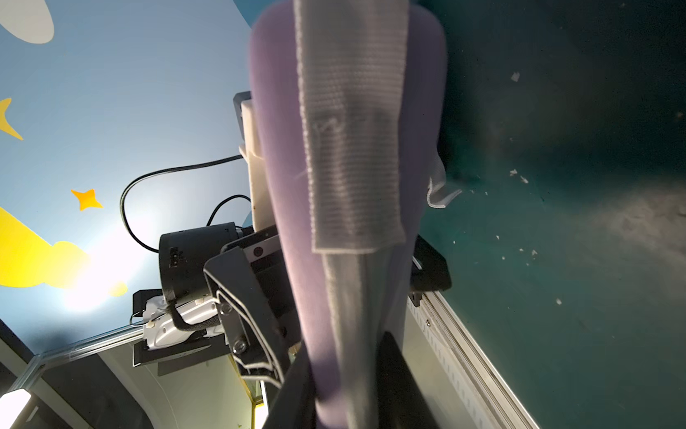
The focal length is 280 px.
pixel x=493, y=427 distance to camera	0.313m.
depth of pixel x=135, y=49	0.544m.
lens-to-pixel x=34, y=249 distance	0.689m.
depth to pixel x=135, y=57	0.551m.
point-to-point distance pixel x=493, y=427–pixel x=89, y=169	0.873m.
